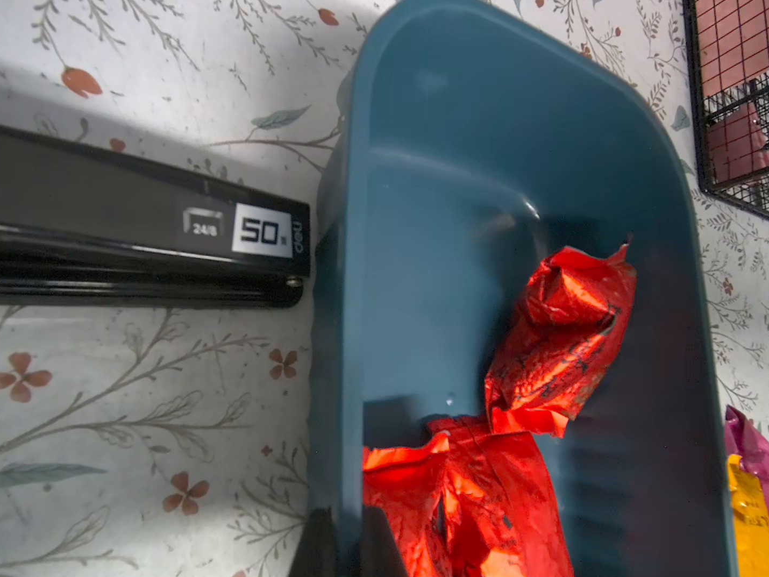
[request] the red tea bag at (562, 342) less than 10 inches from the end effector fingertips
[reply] Yes
